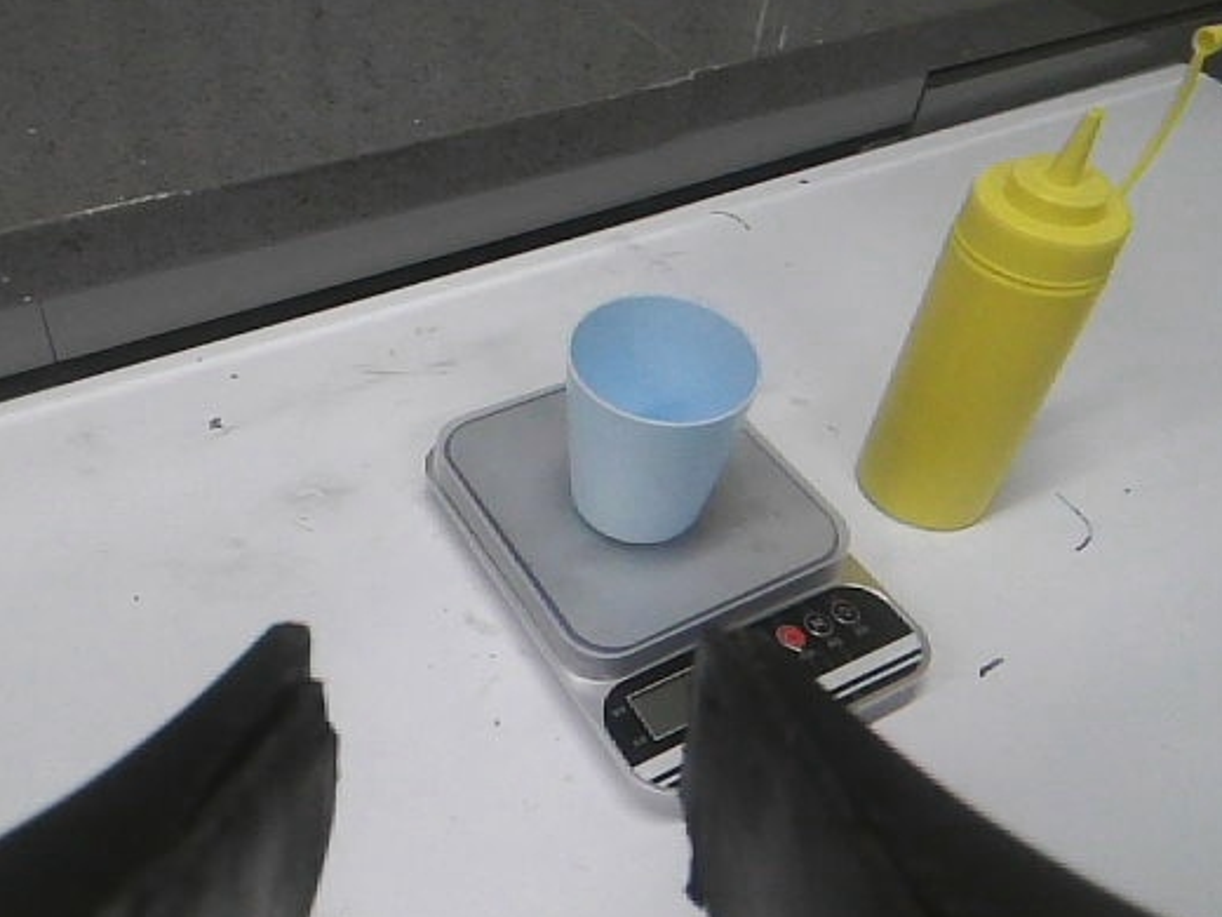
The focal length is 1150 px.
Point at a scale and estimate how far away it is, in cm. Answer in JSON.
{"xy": [612, 612], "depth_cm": 45.4}
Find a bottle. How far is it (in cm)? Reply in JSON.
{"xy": [1042, 226], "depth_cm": 43.5}
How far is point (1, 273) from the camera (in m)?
0.523
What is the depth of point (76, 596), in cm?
49.0
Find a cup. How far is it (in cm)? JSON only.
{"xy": [666, 372], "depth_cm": 47.8}
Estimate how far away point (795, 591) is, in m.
0.480
